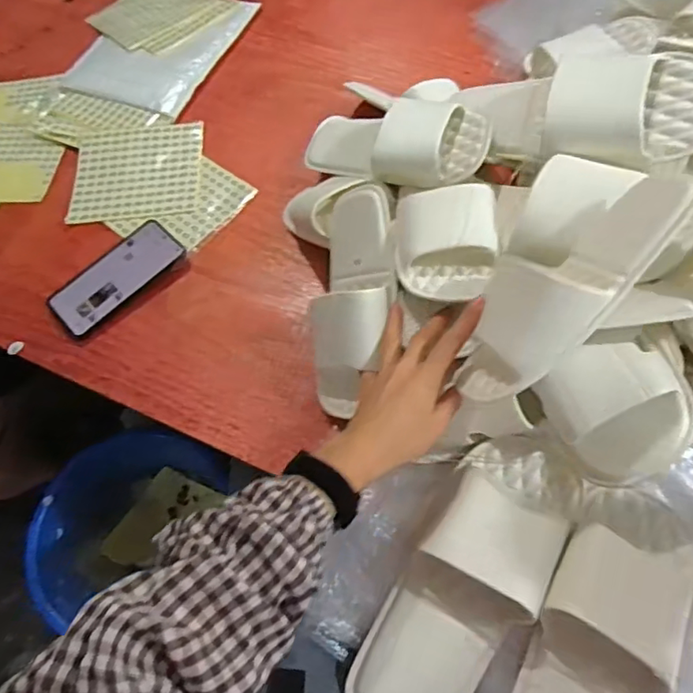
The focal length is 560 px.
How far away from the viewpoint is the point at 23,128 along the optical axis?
2.604 feet

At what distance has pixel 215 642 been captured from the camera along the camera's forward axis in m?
0.319

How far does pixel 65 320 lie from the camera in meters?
0.636

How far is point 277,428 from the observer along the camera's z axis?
0.580 metres

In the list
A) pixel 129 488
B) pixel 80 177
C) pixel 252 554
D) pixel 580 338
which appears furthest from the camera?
pixel 129 488

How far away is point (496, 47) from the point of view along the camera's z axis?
80.2 centimetres

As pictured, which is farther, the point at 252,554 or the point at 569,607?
the point at 569,607

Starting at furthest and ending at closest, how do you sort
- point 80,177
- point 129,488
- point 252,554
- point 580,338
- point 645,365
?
point 129,488, point 80,177, point 645,365, point 580,338, point 252,554

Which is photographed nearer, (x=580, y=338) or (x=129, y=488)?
(x=580, y=338)

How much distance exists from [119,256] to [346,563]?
440 mm

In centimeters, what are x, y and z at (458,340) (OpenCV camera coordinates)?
(9.5, -0.5, 47.5)

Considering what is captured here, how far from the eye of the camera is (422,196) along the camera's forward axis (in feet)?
1.740

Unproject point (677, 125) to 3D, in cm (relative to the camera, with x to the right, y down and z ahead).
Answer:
(29.4, -19.6, 50.0)

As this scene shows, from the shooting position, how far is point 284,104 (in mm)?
809

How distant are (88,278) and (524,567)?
55.6cm

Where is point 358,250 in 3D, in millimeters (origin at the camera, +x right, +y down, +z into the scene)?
(13, -98, 579)

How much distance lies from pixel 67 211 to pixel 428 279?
49.9 centimetres

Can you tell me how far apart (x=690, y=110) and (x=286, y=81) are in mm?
549

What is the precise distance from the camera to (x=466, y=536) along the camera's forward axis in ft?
1.509

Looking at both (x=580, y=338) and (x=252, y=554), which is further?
(x=580, y=338)

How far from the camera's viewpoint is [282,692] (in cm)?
45.4

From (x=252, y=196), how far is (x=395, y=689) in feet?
1.862

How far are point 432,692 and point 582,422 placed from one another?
9.74 inches
